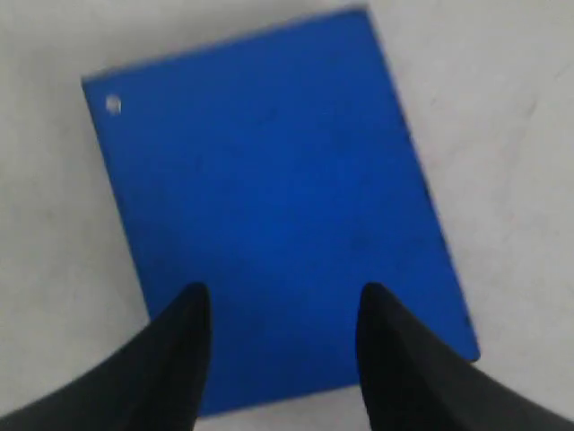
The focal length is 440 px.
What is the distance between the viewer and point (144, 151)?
0.206 meters

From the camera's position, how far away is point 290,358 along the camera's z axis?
204mm

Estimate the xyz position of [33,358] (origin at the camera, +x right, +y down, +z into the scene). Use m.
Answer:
(-0.140, 0.089, 0.248)

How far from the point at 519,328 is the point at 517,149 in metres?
0.086

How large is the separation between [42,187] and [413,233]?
0.196 metres

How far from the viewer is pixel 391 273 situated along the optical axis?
0.653 feet

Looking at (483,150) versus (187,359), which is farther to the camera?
(483,150)

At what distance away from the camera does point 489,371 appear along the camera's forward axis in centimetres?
21.9

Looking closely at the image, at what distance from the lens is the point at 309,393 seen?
205 mm

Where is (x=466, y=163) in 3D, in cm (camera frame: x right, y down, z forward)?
(8.9, -1.7, 21.8)

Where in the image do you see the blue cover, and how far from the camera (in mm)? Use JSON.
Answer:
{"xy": [269, 180], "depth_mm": 202}

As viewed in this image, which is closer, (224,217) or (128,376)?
(128,376)

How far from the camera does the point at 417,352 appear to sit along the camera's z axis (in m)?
0.084

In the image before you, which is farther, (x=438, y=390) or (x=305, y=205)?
(x=305, y=205)

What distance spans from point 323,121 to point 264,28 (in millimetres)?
65

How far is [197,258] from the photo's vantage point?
205mm

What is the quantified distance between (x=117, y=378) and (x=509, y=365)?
206 millimetres

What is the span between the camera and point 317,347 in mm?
203
